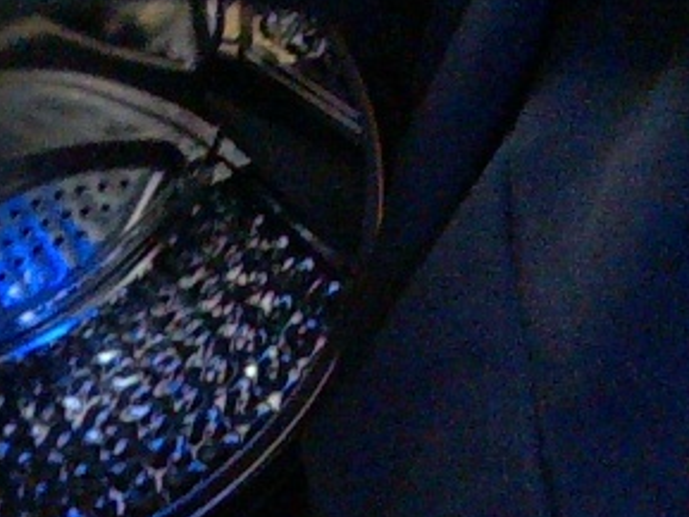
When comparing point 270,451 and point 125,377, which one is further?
point 125,377

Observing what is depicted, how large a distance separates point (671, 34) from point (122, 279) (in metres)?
0.620

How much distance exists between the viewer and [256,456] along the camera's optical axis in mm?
535

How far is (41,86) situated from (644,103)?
1.884ft

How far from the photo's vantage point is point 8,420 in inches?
25.24

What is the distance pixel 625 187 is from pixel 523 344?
1.89 inches

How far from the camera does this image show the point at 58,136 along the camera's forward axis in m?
0.722

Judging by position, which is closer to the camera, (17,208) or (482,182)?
(482,182)

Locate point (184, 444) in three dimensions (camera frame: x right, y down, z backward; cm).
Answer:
(-10.7, 12.4, -62.8)

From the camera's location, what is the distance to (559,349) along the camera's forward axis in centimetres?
23.3

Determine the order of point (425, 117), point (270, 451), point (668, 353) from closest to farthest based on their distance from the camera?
point (668, 353)
point (425, 117)
point (270, 451)

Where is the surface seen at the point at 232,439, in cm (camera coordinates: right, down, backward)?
(-6.9, 11.1, -58.0)

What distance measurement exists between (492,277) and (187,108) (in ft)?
1.851

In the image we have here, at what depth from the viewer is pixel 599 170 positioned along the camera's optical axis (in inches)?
8.89

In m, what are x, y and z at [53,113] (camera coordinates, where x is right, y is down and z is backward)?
(-0.224, -0.112, -0.712)

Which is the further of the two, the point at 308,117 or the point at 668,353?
the point at 308,117

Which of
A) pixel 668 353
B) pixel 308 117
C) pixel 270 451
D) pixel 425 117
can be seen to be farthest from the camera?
pixel 308 117

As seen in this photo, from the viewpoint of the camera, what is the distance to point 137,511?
540 millimetres

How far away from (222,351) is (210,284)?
0.211 feet

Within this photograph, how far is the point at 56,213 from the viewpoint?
745mm

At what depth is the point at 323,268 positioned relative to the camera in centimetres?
67.4

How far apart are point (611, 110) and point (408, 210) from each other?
2.73 inches

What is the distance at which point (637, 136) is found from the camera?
0.710 ft
